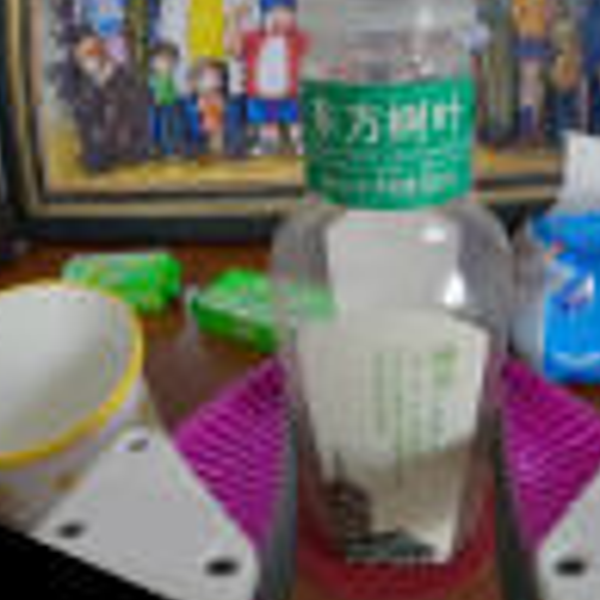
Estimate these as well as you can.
point (535, 330) depth (from camera) ... 239 mm
point (256, 417) depth (from camera) ... 127 mm
point (219, 287) depth (from camera) ... 325 mm
point (256, 337) depth (from camera) ... 306 mm
point (120, 250) depth (from camera) ... 411 mm
point (256, 27) depth (from camera) ... 336 mm
